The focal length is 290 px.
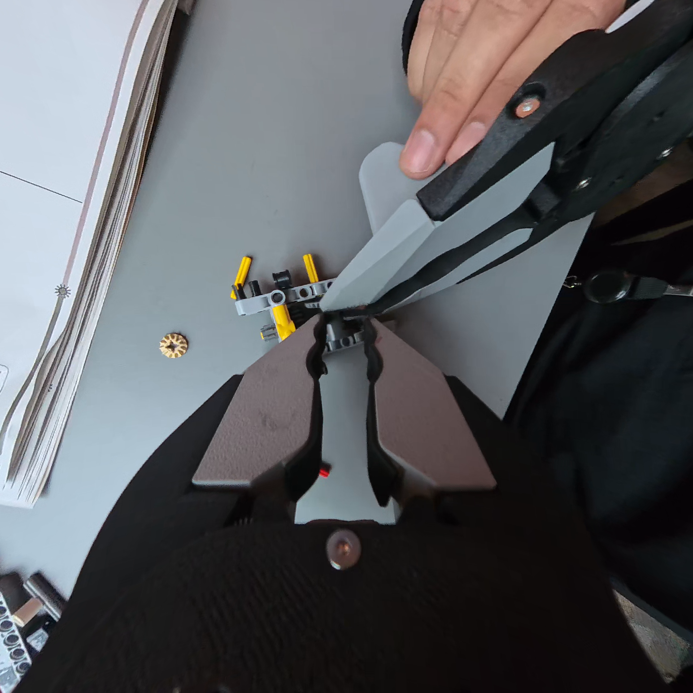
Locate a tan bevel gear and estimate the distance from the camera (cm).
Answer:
(174,345), 15.4 cm

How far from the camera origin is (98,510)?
0.152 metres

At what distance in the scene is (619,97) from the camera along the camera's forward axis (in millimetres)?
84

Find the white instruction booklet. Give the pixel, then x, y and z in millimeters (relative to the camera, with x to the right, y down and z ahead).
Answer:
(56, 187), at (-129, -71, 130)

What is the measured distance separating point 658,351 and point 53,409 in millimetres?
382

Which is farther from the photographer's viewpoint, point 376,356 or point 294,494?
point 376,356

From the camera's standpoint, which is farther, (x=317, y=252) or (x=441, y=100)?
(x=317, y=252)

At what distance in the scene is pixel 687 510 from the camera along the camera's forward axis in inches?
7.69

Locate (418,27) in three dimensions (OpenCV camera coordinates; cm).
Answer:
(3.1, -13.5, 12.3)

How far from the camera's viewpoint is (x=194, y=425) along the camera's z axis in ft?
0.254

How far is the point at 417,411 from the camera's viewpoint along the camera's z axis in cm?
8.2

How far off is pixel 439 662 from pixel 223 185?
0.189 meters

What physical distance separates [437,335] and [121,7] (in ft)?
0.715

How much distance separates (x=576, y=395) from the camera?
247mm

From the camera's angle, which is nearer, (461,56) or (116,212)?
(461,56)

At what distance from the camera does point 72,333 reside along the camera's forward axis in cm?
14.1

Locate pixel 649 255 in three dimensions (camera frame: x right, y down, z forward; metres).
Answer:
(0.262, -0.079, 0.251)

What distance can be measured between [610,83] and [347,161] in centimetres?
12.2

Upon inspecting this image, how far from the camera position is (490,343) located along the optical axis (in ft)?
0.668

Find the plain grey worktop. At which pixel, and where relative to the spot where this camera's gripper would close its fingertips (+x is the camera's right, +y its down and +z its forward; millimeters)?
[232,157], offset (-60, -85, 2)
